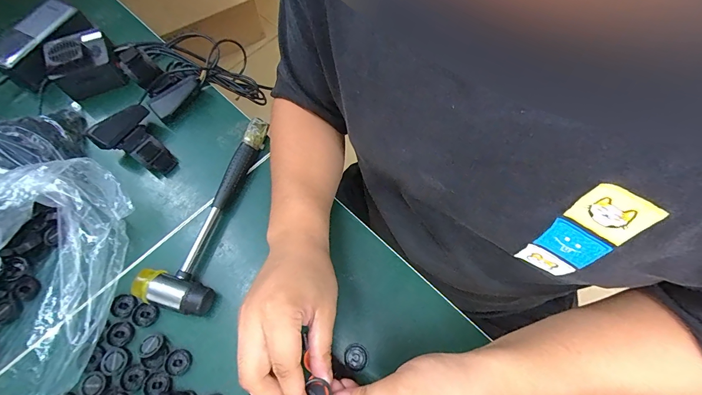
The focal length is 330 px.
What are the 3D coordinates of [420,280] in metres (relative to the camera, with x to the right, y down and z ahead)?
(0.082, 0.098, 0.392)

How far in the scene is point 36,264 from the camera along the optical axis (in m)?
0.384

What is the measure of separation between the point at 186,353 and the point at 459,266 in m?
0.306

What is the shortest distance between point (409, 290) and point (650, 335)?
209 mm

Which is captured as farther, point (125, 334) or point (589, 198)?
point (125, 334)

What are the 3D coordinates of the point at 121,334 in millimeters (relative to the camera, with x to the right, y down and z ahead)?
(-248, 148, 359)

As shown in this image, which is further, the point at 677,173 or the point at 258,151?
the point at 258,151

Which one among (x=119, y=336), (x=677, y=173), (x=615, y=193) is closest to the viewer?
(x=677, y=173)

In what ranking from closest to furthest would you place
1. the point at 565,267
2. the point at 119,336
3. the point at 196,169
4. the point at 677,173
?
the point at 677,173 → the point at 565,267 → the point at 119,336 → the point at 196,169

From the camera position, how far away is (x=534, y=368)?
244 mm

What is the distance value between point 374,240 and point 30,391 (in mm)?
386

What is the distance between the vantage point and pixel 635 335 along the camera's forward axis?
0.258 m

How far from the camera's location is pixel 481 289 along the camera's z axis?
1.182ft

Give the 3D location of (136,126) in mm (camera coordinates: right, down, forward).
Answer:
(-274, -90, 424)

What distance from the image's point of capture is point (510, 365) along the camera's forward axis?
0.243 meters

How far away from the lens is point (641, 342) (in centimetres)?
25.4

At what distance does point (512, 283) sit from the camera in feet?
1.112

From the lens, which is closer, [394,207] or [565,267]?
[565,267]

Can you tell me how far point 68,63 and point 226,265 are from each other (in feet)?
1.103

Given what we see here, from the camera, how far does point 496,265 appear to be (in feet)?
1.092

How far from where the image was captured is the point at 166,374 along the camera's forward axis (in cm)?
34.3

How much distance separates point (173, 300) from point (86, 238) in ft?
0.445

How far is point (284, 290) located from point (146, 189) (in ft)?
0.942
